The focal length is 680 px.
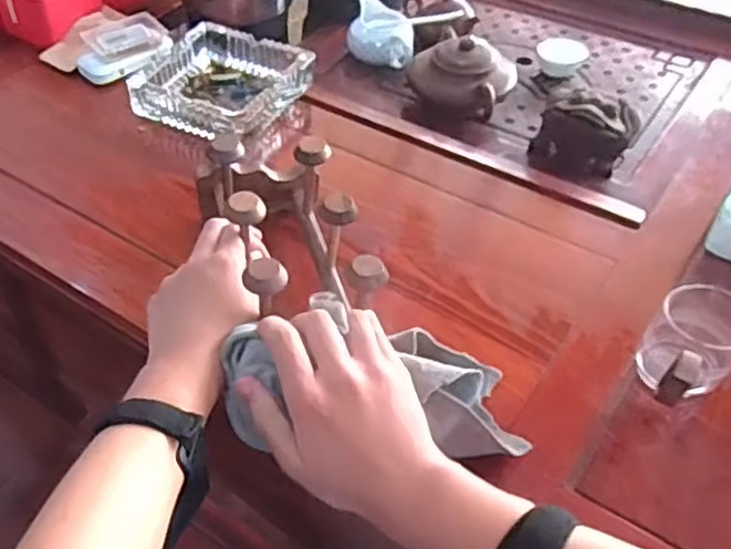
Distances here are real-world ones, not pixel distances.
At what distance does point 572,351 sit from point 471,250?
5.12 inches

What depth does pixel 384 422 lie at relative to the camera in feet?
1.318

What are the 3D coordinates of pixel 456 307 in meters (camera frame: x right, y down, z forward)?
(0.071, 0.030, 0.585)

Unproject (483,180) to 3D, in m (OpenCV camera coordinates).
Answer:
(0.107, -0.084, 0.705)

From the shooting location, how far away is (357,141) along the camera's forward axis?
0.744 meters

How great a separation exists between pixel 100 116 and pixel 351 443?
0.494 metres

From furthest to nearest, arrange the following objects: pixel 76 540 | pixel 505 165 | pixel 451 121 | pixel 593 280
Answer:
pixel 451 121 → pixel 505 165 → pixel 593 280 → pixel 76 540

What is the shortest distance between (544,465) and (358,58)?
56.7cm

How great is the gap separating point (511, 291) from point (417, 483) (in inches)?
10.26

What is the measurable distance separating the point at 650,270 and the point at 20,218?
21.66 inches

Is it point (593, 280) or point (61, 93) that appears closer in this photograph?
point (593, 280)

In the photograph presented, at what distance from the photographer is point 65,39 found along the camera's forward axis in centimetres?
78.4

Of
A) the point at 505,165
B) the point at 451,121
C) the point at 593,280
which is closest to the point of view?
the point at 593,280

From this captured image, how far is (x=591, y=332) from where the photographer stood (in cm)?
57.7

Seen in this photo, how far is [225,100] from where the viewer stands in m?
0.744

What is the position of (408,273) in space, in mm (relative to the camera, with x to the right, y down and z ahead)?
(33, 2, 601)

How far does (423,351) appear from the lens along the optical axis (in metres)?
0.486

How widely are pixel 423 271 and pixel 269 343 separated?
0.221 meters

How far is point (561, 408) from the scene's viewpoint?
517mm

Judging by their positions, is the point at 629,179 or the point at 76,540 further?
the point at 629,179

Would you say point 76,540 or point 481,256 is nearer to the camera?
point 76,540

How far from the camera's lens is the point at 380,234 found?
0.624m

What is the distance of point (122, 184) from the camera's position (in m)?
0.646
